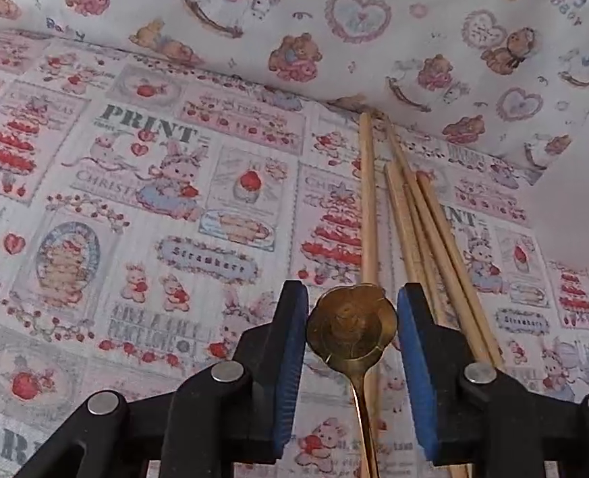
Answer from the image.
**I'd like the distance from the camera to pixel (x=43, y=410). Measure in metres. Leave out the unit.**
0.121

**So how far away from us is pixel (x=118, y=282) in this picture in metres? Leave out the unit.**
0.158

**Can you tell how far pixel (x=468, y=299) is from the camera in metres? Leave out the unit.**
0.202

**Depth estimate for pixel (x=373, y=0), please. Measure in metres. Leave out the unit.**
0.194

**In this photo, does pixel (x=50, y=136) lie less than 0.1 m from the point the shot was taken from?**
no

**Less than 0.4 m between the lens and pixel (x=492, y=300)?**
yes

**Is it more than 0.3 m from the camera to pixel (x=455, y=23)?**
no

